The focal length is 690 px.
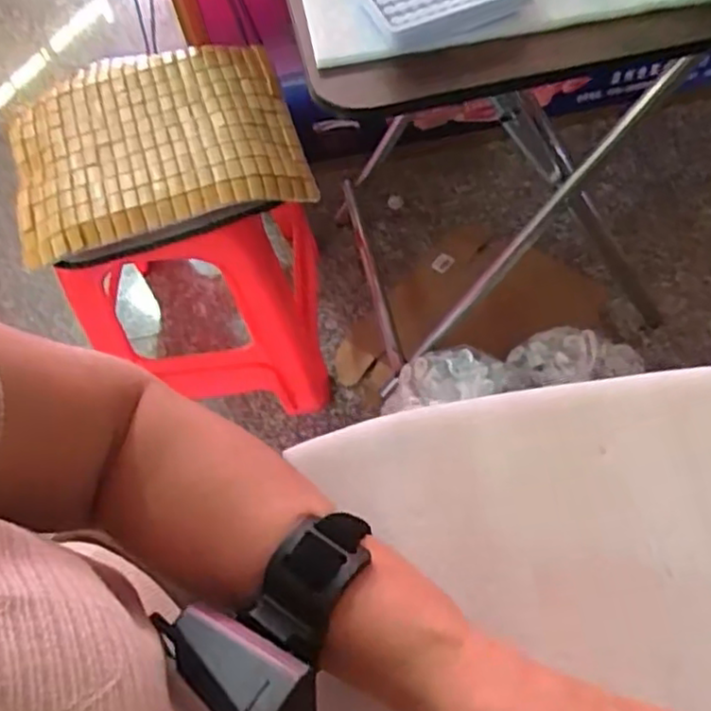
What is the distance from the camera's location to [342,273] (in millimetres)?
1448

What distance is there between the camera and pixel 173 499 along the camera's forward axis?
0.327 meters

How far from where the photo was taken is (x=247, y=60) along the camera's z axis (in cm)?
96.4

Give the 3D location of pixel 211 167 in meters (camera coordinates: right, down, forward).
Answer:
(-0.180, -0.235, 0.854)

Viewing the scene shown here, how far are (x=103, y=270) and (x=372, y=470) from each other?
0.629 metres

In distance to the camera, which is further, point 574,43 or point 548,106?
point 548,106

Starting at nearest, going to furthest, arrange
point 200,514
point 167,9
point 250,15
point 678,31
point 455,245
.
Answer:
point 200,514
point 678,31
point 250,15
point 455,245
point 167,9

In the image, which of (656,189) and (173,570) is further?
(656,189)

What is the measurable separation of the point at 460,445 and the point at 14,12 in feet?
7.887

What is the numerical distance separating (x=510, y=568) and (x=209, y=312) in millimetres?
1122

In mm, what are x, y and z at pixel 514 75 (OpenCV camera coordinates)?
(133, -234, 561)

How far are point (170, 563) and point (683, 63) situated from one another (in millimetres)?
684

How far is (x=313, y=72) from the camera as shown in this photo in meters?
0.585

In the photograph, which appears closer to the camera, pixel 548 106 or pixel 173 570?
pixel 173 570

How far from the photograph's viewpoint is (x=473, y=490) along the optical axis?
1.138 feet

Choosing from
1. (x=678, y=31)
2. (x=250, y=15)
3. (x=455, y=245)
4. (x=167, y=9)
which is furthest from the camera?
(x=167, y=9)

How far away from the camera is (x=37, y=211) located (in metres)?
0.868

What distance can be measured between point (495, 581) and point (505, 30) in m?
0.465

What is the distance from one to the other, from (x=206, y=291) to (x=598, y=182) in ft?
2.750

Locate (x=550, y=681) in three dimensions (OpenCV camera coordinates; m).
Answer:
(0.072, 0.119, 0.256)

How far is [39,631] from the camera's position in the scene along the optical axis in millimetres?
232

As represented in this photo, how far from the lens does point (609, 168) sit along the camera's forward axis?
138.3 cm

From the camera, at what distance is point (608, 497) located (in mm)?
340
